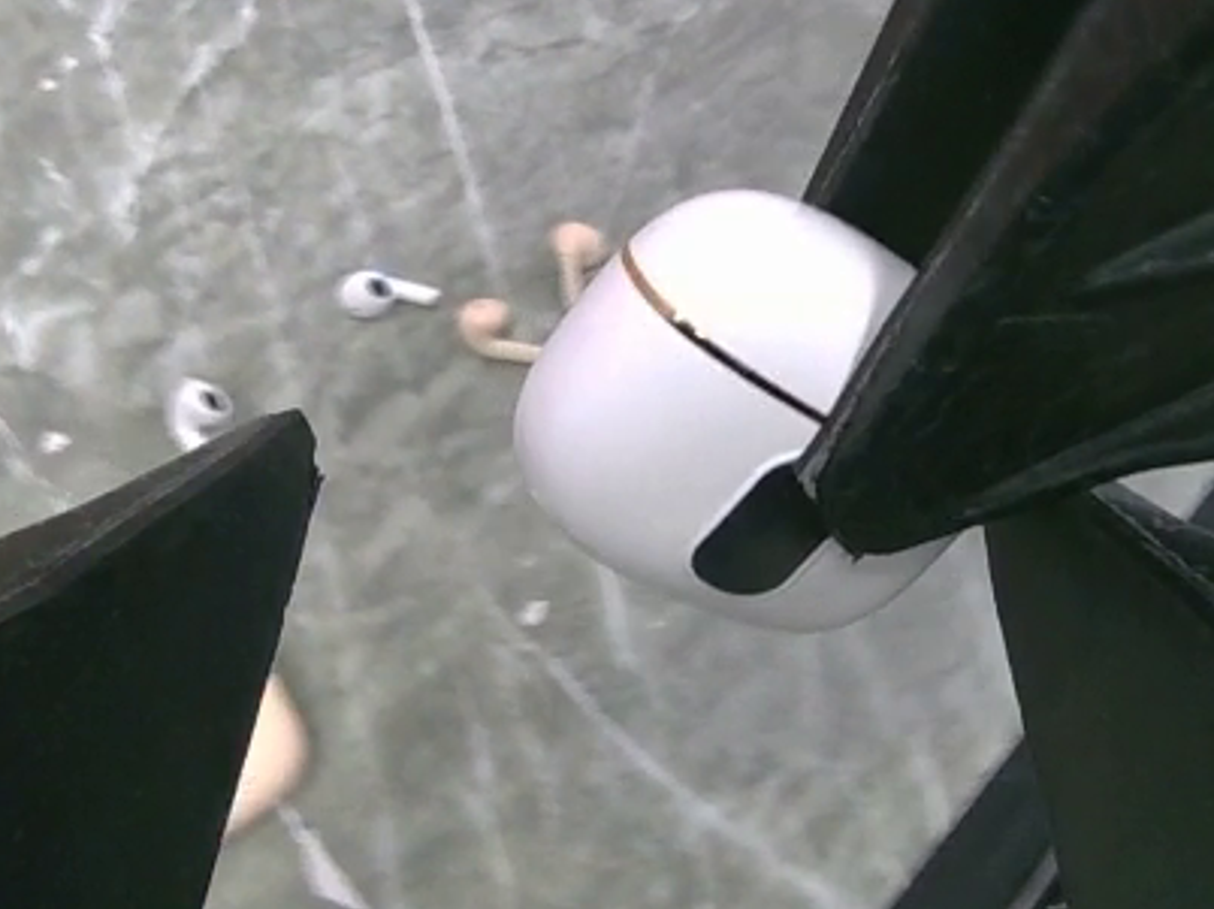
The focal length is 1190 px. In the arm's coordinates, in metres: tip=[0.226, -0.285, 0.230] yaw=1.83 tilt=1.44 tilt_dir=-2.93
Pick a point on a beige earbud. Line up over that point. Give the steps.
Beige earbud: at (484, 315)
Spot straight below the gripper: (643, 447)
Offset right in the image ~ 0.011 m (as if seen from straight overhead; perspective puts the point's pixel left of the landing spot)
Offset up in the image ~ 0.134 m
Image right, in the arm's axes = (cos(yaw), sin(yaw)) = (cos(1.83), sin(1.83)) = (-0.256, 0.967)
Image up, in the arm's axes = (-sin(yaw), cos(yaw)) = (-0.967, -0.256)
Move = offset right * image right + offset up * image up = 0.011 * (-0.256, 0.967) + 0.134 * (-0.967, -0.256) = (-0.132, -0.024) m
New position = tip + move = (0.226, -0.285) + (-0.132, -0.024) = (0.094, -0.309) m
Length of the move = sqrt((-0.132)**2 + (-0.024)**2) = 0.134 m
Already lined up (within 0.02 m)? 0.134 >= 0.02, so no
